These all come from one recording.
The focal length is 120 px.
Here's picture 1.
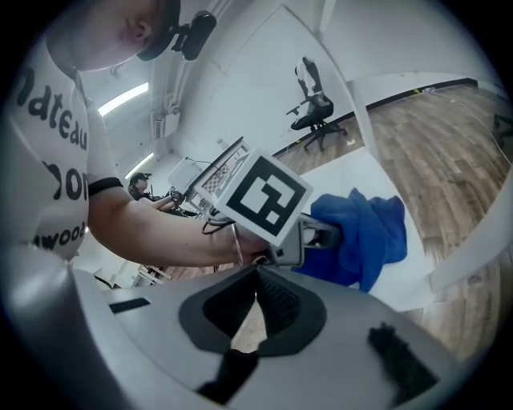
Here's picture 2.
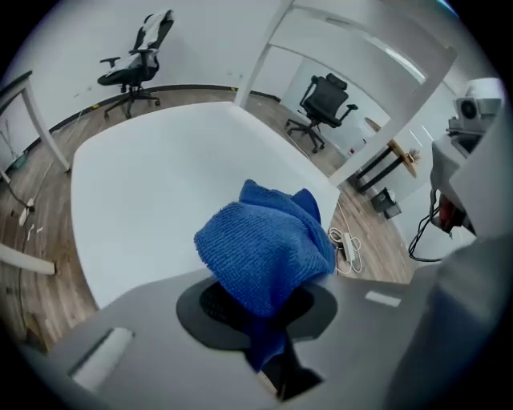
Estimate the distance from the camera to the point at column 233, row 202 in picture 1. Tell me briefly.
I'd say 9.3 centimeters.
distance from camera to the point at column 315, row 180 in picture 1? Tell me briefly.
I'd estimate 35.5 centimeters.
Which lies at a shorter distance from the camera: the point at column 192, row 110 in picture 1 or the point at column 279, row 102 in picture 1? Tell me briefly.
The point at column 279, row 102 in picture 1 is closest.
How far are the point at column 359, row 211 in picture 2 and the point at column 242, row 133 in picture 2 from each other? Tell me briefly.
It comes to 146.4 centimeters.
